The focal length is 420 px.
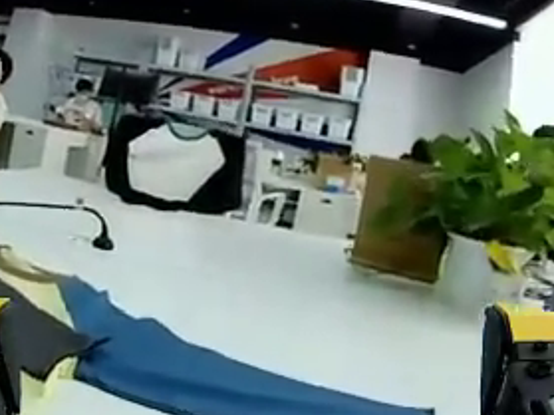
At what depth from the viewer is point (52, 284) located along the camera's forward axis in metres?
0.46

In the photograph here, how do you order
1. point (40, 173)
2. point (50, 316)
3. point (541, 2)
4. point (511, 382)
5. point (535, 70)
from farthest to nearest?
1. point (535, 70)
2. point (541, 2)
3. point (40, 173)
4. point (50, 316)
5. point (511, 382)

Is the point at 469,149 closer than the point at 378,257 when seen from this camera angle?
Yes

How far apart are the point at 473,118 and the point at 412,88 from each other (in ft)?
3.12

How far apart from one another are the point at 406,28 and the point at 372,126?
4.430 feet

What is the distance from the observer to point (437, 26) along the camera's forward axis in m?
4.53

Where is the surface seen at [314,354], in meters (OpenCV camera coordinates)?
(0.045, 0.175, 0.471)

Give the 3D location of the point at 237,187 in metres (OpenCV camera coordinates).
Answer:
(-0.123, -0.061, 1.300)

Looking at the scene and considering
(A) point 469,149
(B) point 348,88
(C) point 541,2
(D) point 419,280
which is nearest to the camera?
(A) point 469,149

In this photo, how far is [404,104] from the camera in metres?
5.21

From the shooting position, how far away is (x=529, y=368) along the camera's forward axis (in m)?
0.08

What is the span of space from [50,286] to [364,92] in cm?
520.2

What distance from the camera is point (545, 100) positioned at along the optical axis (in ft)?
10.24

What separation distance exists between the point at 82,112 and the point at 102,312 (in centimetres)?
459.7

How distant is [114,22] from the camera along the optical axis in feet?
17.35

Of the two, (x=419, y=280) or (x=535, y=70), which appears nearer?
(x=419, y=280)

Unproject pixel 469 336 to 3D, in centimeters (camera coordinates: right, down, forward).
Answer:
(28.9, 20.9, 57.1)

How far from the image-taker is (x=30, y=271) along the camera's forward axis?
0.47m

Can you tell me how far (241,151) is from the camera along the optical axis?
1338 millimetres

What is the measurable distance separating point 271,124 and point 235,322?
487.8 cm

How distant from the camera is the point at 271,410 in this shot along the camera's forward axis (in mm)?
336

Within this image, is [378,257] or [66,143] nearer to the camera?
[378,257]

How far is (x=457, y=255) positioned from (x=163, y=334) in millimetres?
547
